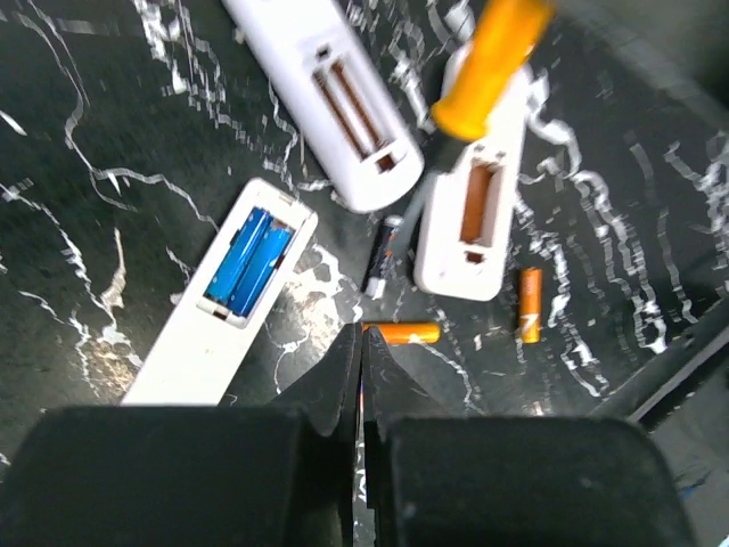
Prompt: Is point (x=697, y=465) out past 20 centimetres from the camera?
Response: Yes

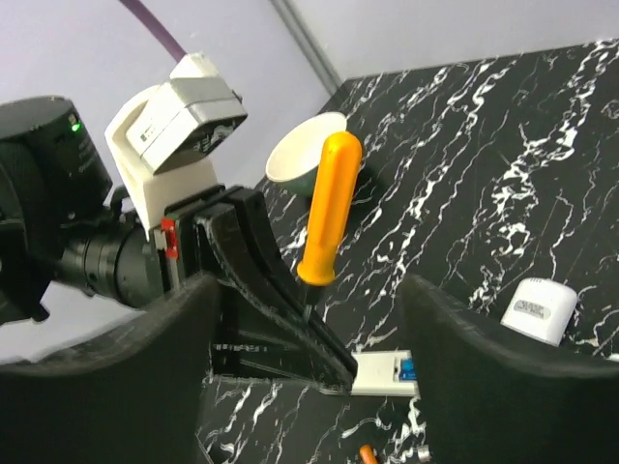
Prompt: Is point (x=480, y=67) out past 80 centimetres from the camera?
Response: No

